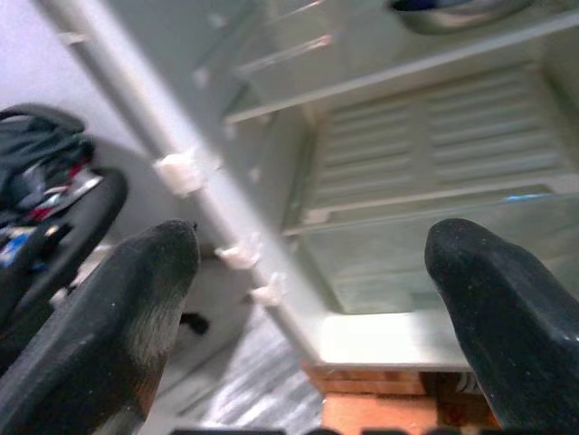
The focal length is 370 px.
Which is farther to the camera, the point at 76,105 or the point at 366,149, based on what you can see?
the point at 76,105

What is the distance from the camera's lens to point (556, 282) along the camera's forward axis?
0.064 metres

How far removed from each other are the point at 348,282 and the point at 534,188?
0.937ft

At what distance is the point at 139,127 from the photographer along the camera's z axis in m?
0.319

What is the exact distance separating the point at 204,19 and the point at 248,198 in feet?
0.661

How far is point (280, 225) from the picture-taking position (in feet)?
1.660

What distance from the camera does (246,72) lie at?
348 millimetres

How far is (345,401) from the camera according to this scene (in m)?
0.715

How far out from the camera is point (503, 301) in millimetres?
68

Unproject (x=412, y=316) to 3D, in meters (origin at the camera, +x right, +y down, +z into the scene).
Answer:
(0.195, 0.161, 0.591)

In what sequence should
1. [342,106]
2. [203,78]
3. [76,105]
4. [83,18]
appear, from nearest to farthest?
[83,18], [203,78], [342,106], [76,105]

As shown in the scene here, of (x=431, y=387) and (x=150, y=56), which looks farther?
(x=431, y=387)

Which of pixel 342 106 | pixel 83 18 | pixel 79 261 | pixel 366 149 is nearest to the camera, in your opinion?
pixel 83 18

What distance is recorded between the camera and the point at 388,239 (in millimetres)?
488

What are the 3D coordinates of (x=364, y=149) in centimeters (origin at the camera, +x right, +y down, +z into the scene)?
(10.5, -10.1, 53.5)

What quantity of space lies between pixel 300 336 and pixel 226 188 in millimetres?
270

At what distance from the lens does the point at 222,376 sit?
3.038 feet

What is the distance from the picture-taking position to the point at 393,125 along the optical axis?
54.8 cm

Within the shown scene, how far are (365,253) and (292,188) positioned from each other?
14.6 cm

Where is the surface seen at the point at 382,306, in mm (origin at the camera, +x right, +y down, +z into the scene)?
(149, 148, 605)

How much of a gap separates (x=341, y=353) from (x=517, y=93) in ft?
1.519

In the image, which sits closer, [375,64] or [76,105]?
[375,64]

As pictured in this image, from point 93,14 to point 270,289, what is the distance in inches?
13.22
